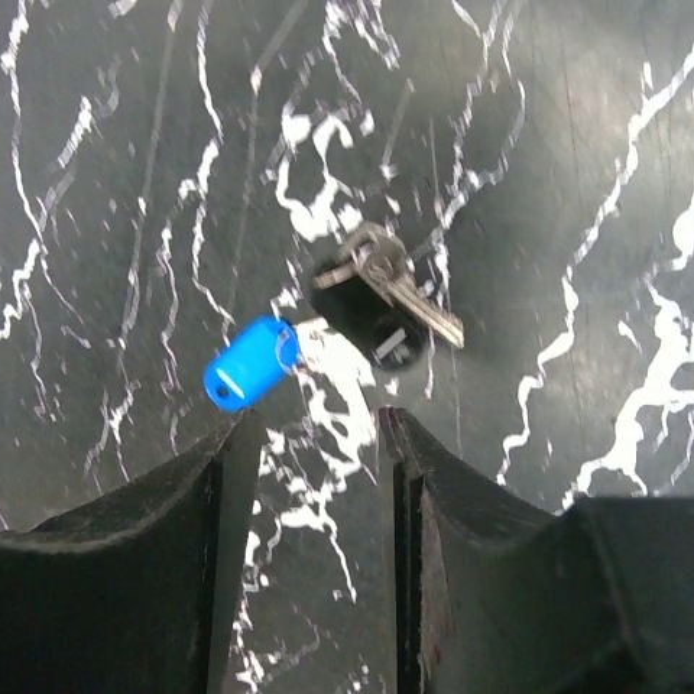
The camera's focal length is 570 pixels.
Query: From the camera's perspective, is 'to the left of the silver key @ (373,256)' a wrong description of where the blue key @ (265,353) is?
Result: No
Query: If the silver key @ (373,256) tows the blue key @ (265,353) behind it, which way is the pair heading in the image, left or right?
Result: Right
